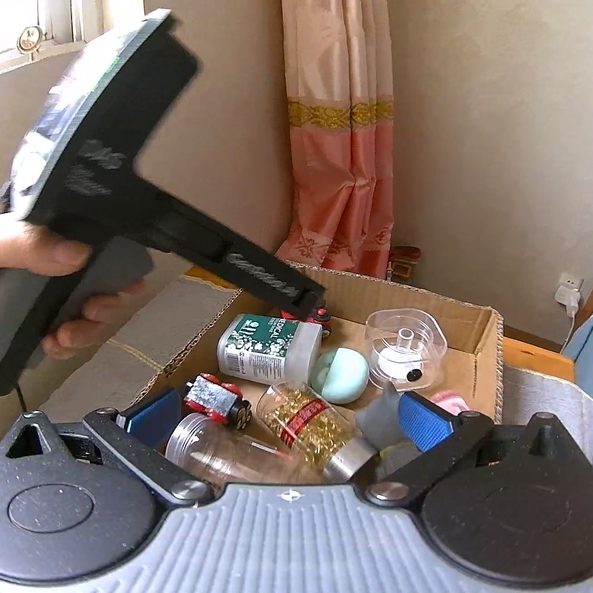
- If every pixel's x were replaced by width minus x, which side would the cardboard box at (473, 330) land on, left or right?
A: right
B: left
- B: left
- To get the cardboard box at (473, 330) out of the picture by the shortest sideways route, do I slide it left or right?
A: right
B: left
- A: right
